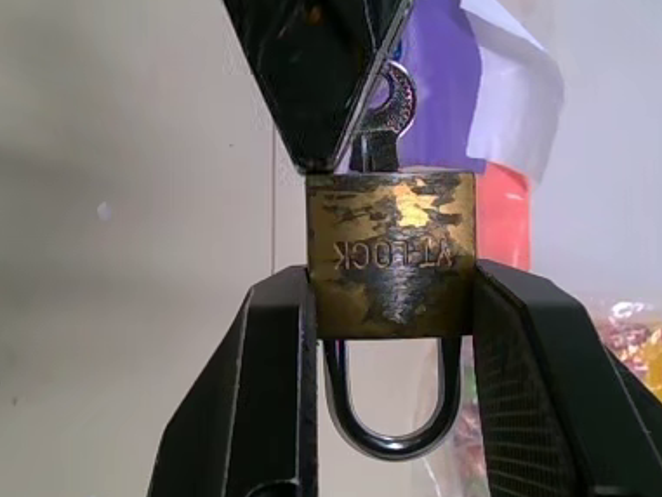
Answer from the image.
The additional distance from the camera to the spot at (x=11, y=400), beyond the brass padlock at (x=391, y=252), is 3.3 inches.
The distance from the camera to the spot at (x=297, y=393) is 2.7 inches.
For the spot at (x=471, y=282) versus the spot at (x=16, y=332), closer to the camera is the spot at (x=471, y=282).
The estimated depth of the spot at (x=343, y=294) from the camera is 3.8 inches.
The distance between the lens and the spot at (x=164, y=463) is 2.5 inches.
